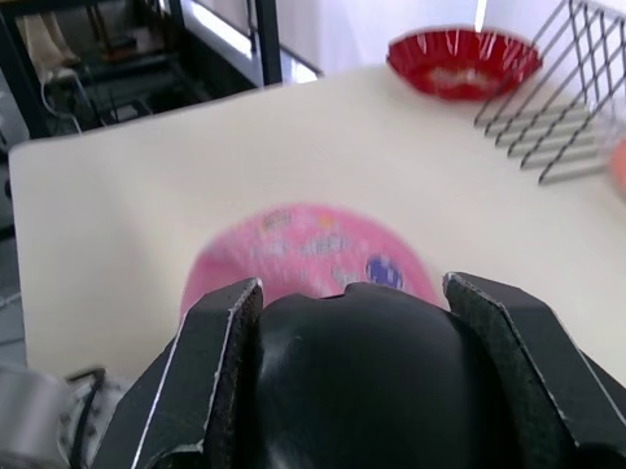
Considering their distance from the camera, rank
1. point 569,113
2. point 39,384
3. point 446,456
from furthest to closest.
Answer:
1. point 569,113
2. point 39,384
3. point 446,456

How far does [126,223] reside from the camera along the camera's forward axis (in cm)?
57.0

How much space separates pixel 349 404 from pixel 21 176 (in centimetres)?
70.6

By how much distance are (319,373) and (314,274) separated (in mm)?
215

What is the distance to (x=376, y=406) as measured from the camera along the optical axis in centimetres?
6.5

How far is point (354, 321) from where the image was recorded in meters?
0.077

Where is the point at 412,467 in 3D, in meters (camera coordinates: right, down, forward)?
(0.012, 0.028, 0.060)

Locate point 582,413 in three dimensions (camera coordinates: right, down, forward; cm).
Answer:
(3.1, 2.1, 5.7)

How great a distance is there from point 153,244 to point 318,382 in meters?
0.503

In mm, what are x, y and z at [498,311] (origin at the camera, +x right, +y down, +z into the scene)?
(27, 11, 73)

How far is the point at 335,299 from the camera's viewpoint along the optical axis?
0.085 meters

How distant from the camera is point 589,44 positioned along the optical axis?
720 millimetres

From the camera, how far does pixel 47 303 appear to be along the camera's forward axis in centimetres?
47.7

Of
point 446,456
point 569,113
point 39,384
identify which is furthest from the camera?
point 569,113

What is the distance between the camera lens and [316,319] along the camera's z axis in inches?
3.06

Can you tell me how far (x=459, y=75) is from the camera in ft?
2.744

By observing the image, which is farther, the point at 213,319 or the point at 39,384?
the point at 39,384

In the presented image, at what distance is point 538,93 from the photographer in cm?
78.4

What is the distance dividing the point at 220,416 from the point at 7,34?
1.444m

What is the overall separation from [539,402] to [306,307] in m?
0.037

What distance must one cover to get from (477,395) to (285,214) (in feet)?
0.836

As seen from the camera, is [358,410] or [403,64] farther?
[403,64]

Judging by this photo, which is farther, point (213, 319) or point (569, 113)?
point (569, 113)
